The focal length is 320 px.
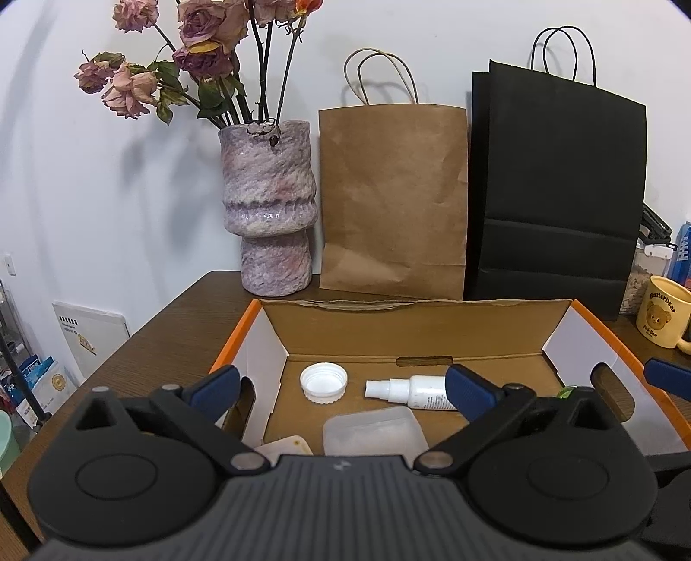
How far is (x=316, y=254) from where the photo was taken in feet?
1.686

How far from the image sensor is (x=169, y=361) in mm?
318

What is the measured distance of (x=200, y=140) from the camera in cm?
48.8

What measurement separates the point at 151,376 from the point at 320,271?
1.020ft

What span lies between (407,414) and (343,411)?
0.074 meters

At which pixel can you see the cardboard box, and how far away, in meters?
[414,328], 0.305 meters

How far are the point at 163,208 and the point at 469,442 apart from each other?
0.655 m

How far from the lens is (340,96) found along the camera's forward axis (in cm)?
42.5

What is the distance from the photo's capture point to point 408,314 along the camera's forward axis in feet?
0.978

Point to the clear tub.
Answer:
[371, 432]

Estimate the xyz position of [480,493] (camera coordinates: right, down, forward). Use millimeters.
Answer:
(25, 38, 47)

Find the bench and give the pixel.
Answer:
(172, 328)

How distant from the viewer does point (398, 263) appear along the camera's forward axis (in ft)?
1.437

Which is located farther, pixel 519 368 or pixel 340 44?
pixel 340 44

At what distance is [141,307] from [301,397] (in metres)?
0.612

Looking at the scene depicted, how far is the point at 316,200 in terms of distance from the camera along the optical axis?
47.7 centimetres

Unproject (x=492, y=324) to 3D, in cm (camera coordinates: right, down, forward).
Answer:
(14.9, 3.7, 29.8)

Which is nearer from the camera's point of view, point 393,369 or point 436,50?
point 393,369

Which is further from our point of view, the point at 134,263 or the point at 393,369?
the point at 134,263

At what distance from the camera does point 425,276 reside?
17.02 inches
